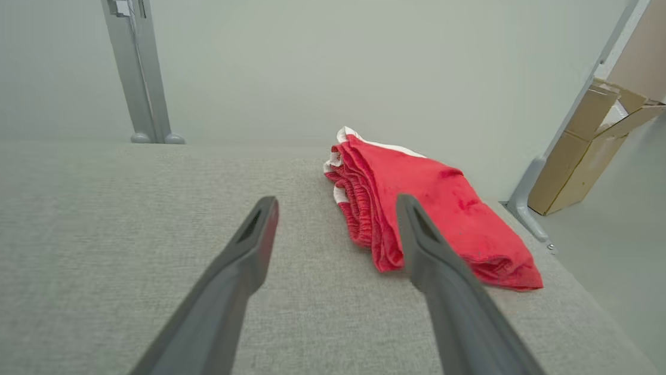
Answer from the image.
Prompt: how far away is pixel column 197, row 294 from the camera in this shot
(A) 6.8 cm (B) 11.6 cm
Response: A

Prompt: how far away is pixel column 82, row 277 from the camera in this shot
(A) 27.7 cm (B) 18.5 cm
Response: B

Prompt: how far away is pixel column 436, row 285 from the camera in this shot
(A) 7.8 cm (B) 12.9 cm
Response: A

